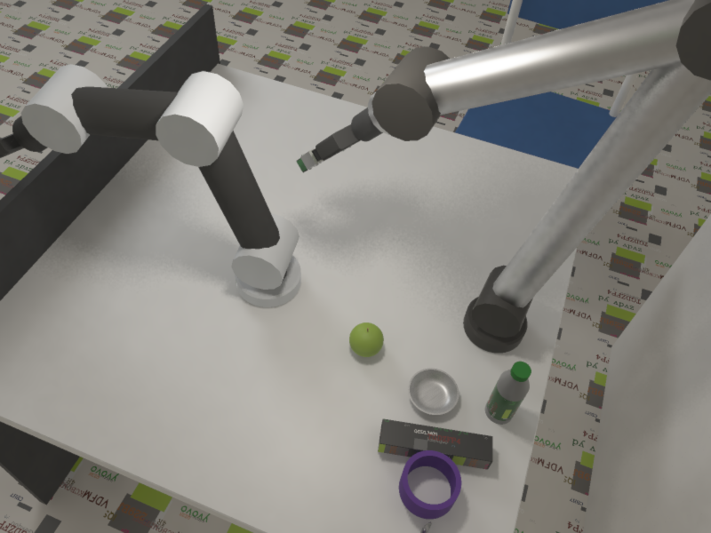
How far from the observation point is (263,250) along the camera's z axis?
1.112 m

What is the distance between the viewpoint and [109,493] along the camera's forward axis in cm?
160.8

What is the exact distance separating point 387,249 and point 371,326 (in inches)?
9.36

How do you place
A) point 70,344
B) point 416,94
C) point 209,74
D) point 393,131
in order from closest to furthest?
point 416,94, point 393,131, point 209,74, point 70,344

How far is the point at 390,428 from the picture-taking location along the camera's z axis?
1035mm

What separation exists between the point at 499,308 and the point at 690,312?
1.900 feet

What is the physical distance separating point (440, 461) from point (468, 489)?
0.228 feet

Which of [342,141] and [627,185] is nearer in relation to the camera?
[627,185]

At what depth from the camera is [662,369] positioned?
143.8cm

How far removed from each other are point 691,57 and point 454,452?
663 mm

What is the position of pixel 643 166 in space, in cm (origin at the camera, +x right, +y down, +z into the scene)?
(36.4, -12.6, 79.2)

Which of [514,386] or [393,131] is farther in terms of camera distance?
[514,386]

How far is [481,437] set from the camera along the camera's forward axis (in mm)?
1034

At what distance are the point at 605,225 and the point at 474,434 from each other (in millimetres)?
1496

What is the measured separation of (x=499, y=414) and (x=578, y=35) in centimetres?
62.3

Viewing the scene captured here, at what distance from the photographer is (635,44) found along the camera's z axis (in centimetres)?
67.3

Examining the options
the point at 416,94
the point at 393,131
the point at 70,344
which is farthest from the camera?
the point at 70,344

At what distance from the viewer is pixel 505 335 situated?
1129 mm

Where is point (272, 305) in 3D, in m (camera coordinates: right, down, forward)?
(-0.160, 0.074, 1.203)

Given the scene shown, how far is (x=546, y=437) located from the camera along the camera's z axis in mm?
1766

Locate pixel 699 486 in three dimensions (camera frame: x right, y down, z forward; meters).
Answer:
(0.585, 0.373, 1.063)

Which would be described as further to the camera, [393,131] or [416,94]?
[393,131]

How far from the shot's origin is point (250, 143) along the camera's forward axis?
1493mm
